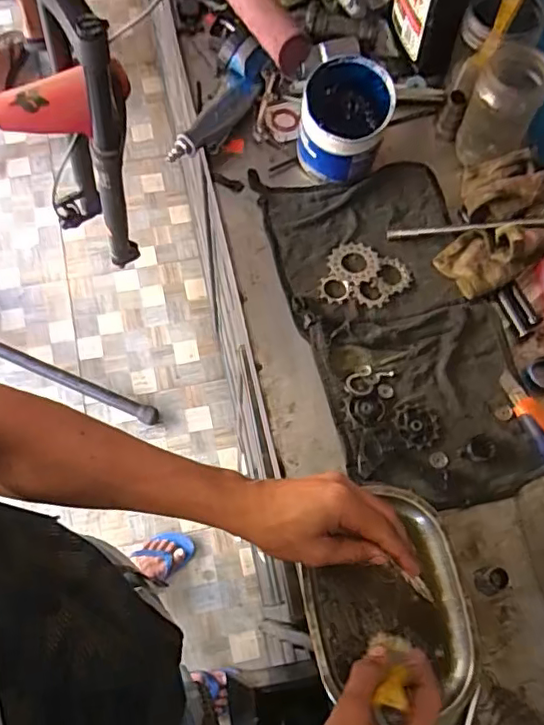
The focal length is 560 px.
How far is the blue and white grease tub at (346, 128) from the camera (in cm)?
66.0
